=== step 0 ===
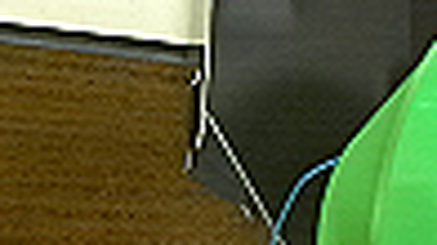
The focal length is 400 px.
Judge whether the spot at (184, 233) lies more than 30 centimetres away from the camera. yep
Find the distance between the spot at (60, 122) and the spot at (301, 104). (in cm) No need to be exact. Just about 44 centimetres.
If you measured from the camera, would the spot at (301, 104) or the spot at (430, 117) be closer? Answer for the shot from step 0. Closer: the spot at (430, 117)
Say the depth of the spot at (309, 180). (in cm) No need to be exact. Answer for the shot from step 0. 40 centimetres, roughly.
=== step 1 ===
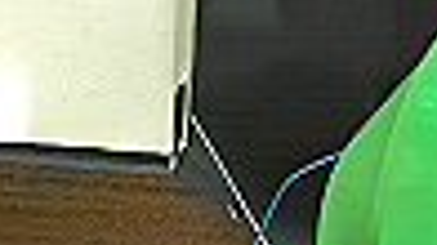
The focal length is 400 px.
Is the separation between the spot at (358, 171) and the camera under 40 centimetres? yep
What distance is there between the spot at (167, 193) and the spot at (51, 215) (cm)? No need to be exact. Straight line: 20 centimetres.
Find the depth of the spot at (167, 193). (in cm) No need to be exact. It's roughly 73 centimetres from the lens.
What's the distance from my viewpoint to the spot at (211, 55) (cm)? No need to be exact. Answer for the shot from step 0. It's about 42 centimetres away.
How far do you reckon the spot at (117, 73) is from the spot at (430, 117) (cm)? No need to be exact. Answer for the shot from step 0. Around 58 centimetres.
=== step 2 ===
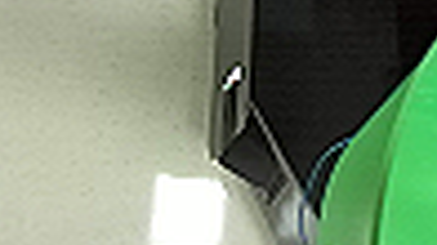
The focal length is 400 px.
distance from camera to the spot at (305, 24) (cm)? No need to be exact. About 54 centimetres from the camera.
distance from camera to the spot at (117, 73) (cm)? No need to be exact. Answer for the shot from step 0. Depth: 70 centimetres.
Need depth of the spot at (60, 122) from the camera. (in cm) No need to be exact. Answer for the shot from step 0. The camera is 69 centimetres from the spot at (60, 122).
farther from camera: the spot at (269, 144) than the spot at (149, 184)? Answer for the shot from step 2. nope
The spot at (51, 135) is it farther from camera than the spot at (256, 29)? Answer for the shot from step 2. yep
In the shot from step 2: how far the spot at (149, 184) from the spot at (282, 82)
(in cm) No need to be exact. Roughly 41 centimetres.
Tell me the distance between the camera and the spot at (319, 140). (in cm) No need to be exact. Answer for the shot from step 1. That's 41 centimetres.
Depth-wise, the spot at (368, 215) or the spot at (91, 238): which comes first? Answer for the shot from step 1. It's the spot at (368, 215).
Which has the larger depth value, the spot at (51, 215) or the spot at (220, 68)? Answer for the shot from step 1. I'd go with the spot at (51, 215).
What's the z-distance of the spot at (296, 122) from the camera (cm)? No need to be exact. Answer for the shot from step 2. Estimated at 51 centimetres.
